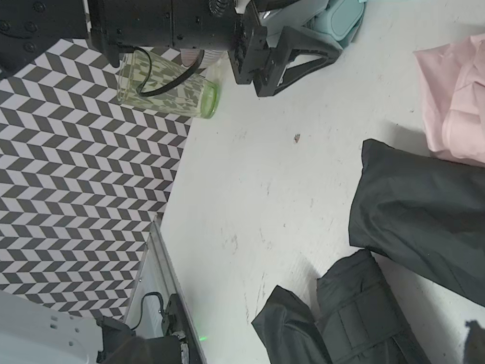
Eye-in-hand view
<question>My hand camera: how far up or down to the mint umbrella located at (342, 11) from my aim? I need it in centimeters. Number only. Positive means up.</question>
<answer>7.3</answer>
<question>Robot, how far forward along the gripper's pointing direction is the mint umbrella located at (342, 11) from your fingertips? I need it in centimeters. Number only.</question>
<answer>27.1</answer>
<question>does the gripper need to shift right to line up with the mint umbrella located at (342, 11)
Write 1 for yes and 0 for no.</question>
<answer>1</answer>
